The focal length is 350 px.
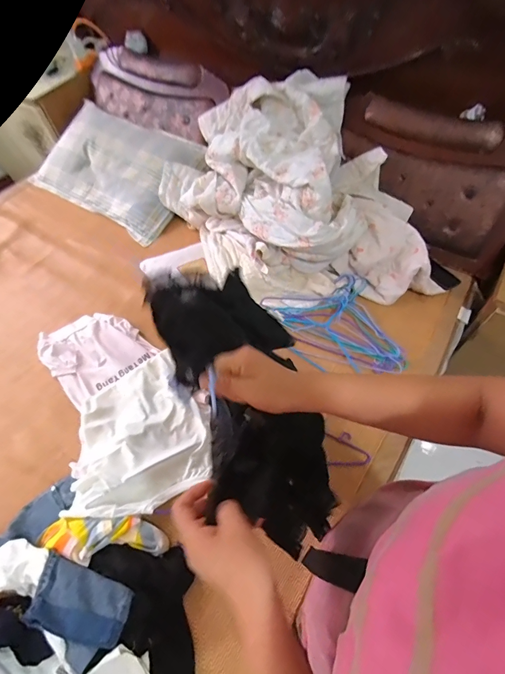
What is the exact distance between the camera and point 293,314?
42.20 inches

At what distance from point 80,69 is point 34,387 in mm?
1331

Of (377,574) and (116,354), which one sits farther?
(116,354)

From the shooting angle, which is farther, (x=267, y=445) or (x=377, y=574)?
(x=267, y=445)

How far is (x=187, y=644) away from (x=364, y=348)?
0.786m

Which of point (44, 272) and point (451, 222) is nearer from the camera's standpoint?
point (451, 222)

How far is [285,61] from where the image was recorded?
1.216 meters

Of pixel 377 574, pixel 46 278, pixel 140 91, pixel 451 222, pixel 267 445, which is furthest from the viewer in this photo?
pixel 140 91

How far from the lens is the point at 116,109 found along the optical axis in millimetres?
1465

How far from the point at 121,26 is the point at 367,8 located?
992mm

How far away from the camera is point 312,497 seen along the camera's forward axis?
555 mm

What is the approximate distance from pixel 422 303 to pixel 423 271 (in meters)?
0.101

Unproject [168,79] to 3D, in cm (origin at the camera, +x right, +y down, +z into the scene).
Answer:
(-32.9, -101.1, 137.0)

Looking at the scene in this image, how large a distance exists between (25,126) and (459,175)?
1768 mm

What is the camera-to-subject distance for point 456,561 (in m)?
0.209

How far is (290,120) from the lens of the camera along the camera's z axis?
1163 millimetres

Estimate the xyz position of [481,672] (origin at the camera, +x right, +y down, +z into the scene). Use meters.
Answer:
(0.116, 0.169, 0.176)

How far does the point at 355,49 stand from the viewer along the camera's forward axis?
1.182 meters

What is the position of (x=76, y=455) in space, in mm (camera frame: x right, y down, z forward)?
(-454, 306, 899)

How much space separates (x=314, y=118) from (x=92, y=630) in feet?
4.641

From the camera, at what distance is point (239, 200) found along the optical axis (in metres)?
1.079

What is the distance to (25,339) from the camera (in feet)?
3.523

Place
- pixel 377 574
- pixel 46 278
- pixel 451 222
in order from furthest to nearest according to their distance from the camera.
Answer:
pixel 46 278 → pixel 451 222 → pixel 377 574
